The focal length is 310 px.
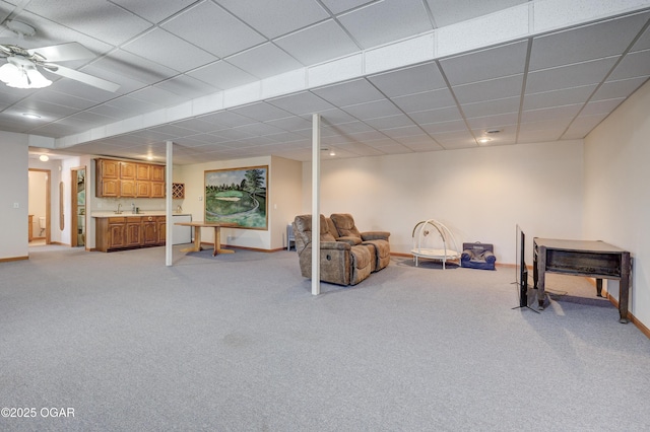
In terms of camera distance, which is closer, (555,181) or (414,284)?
(414,284)

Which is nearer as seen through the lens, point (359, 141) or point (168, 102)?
point (168, 102)

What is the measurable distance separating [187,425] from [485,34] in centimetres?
346

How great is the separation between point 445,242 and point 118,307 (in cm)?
597

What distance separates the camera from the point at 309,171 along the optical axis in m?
9.09

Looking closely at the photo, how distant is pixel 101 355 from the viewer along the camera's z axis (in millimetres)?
2541

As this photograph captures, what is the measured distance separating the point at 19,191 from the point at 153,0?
6758 mm

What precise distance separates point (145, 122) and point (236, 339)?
420 centimetres

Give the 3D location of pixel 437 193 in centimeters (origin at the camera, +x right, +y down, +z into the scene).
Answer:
(259, -53, 718)

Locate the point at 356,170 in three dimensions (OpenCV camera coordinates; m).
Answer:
(0.84, -1.19, 8.20)

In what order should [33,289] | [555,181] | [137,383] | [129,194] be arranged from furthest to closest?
[129,194], [555,181], [33,289], [137,383]

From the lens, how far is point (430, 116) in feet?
14.7

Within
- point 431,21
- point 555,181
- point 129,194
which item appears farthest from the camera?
point 129,194

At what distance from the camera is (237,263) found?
6637 millimetres

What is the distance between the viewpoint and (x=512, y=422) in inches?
71.1

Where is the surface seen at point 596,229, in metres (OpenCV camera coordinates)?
(4.22, 0.21, 4.83)

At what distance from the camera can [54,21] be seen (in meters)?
2.59

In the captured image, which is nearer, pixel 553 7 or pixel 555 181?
pixel 553 7

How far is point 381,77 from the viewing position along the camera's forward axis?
3.17 metres

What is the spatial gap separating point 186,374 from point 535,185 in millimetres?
6796

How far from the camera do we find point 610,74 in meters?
3.04

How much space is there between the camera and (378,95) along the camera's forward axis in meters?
3.70

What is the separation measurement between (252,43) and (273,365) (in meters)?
2.85
